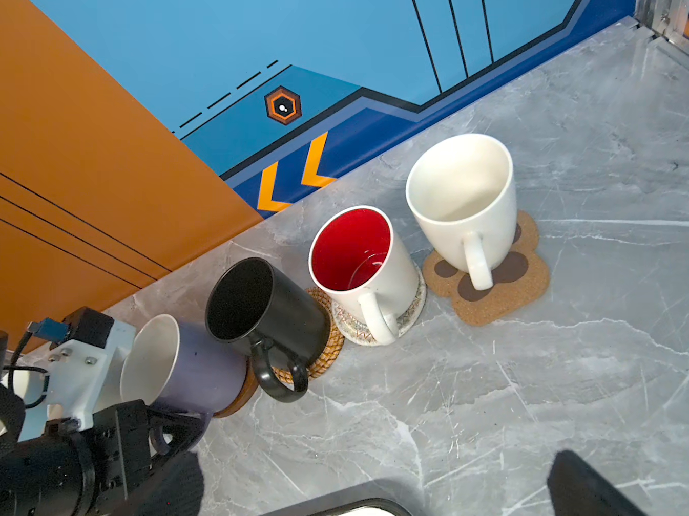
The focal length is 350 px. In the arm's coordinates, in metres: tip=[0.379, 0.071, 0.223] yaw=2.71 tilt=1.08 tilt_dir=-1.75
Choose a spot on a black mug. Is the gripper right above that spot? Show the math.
Black mug: pixel (270, 310)
Going straight down, the gripper lands at: (496, 487)
Gap right in the image ≈ -0.153 m
Gap up in the image ≈ 0.124 m
Image right, in the arm's axes = (cos(yaw), sin(yaw)) = (cos(2.71), sin(2.71)) = (-0.908, 0.418)
Image up, in the arm's axes = (-sin(yaw), cos(yaw)) = (-0.418, -0.908)
Move = gap right × image right + gap up × image up = -0.153 × (-0.908, 0.418) + 0.124 × (-0.418, -0.908) = (0.087, -0.177) m
Target = tip + move = (0.379, 0.071) + (0.087, -0.177) = (0.466, -0.106) m
Length of the move = √(0.087² + (-0.177)²) = 0.197 m
Lined up (within 0.02 m)? 0.197 ≥ 0.02, so no
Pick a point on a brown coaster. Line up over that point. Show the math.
Brown coaster: pixel (520, 276)
Going straight down, the gripper lands at: (496, 487)
Gap right in the image ≈ 0.050 m
Gap up in the image ≈ 0.154 m
Image right, in the arm's axes = (cos(yaw), sin(yaw)) = (cos(2.71), sin(2.71)) = (-0.908, 0.418)
Image up, in the arm's axes = (-sin(yaw), cos(yaw)) = (-0.418, -0.908)
Move = gap right × image right + gap up × image up = 0.050 × (-0.908, 0.418) + 0.154 × (-0.418, -0.908) = (-0.110, -0.119) m
Target = tip + move = (0.379, 0.071) + (-0.110, -0.119) = (0.269, -0.048) m
Length of the move = √((-0.110)² + (-0.119)²) = 0.162 m
Already lined up (within 0.02 m)? 0.162 ≥ 0.02, so no
